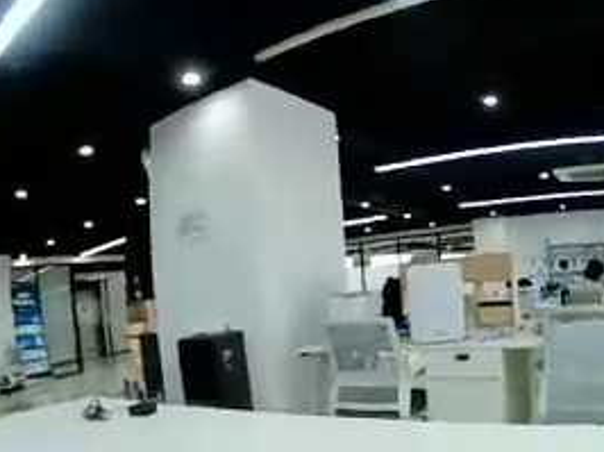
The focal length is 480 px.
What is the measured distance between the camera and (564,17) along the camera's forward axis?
9.516 feet

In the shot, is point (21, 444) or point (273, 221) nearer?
point (21, 444)

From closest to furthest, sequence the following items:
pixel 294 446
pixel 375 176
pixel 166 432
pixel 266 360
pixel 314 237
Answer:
1. pixel 294 446
2. pixel 166 432
3. pixel 266 360
4. pixel 314 237
5. pixel 375 176

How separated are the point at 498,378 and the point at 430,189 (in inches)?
135.18

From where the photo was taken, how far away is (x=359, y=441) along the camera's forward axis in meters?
0.884

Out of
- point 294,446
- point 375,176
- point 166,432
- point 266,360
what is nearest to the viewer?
point 294,446

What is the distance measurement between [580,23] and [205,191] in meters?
2.949

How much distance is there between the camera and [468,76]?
397.0cm

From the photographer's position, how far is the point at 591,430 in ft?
2.385

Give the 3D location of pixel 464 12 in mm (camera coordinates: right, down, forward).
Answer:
(1052, -1577, 3053)

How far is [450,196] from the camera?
204.89 inches

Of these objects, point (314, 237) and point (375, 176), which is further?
point (375, 176)

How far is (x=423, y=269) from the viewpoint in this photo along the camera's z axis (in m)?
2.391

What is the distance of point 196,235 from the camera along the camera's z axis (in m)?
3.251

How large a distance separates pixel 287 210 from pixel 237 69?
118.1cm

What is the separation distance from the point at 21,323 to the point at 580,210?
708.2 cm

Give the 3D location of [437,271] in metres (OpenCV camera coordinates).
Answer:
(0.683, 0.222, 2.366)

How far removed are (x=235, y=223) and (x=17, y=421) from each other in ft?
6.378

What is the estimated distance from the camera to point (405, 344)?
239.4 centimetres

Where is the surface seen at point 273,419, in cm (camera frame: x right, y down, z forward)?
(-8.1, 48.6, 115.5)

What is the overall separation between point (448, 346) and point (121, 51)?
297.9 cm

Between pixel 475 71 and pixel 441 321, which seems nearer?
pixel 441 321

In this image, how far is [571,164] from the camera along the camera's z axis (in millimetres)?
4917
